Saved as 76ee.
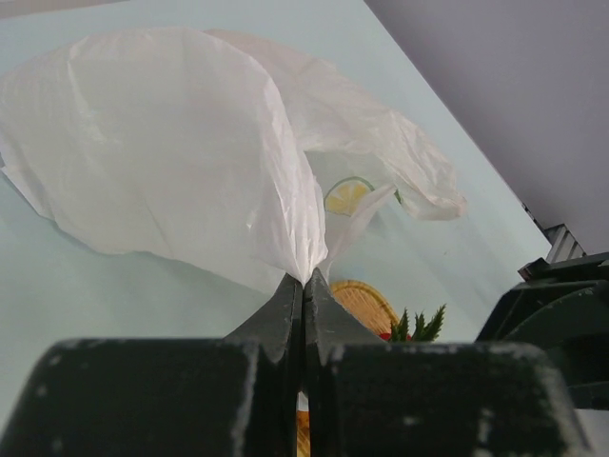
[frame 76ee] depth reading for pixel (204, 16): 0.52 m
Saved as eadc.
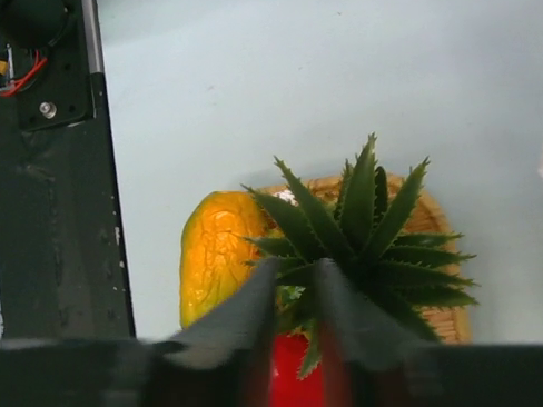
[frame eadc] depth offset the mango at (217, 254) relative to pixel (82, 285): -0.09 m
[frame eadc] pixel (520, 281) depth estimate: 0.31 m
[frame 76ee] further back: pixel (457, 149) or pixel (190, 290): Pixel (457, 149)
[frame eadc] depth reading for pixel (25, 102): 0.42 m
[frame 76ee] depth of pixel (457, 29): 0.72 m
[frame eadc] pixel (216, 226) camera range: 0.29 m
